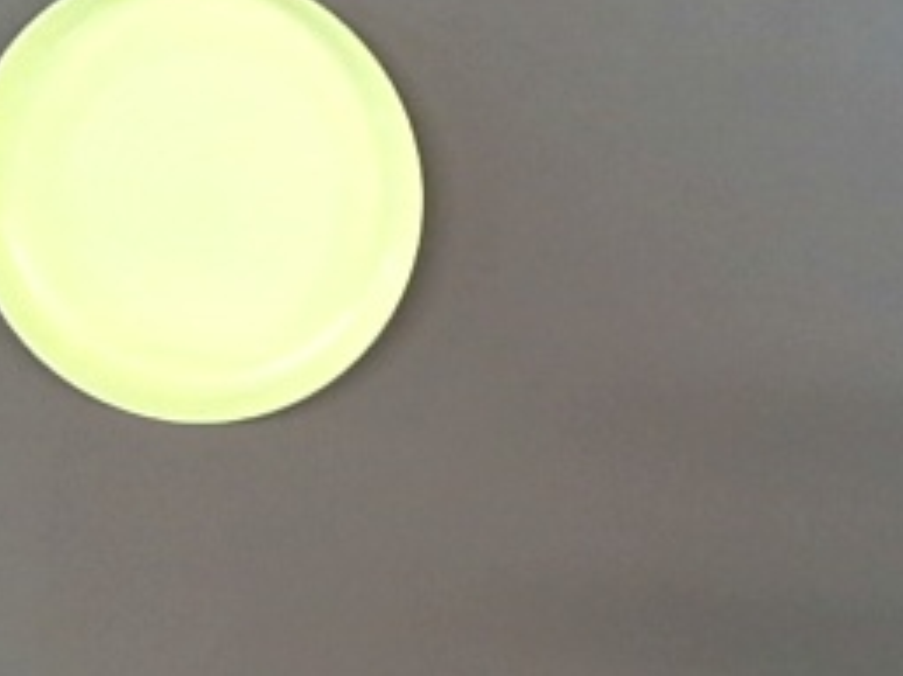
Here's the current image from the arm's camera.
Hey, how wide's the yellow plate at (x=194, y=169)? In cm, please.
It's about 18.6 cm across.
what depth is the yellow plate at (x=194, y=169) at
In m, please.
The camera is 0.559 m from the yellow plate at (x=194, y=169).
